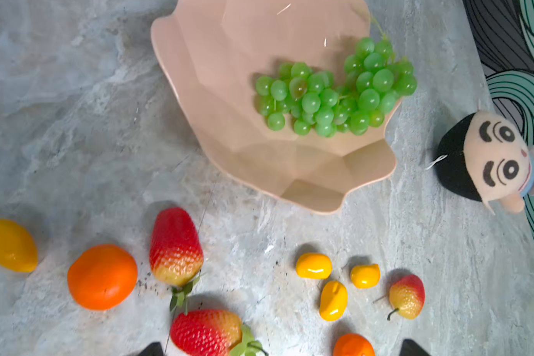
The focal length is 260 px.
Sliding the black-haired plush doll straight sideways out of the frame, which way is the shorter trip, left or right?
Right.
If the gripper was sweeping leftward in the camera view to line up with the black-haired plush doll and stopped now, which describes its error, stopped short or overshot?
Overshot.
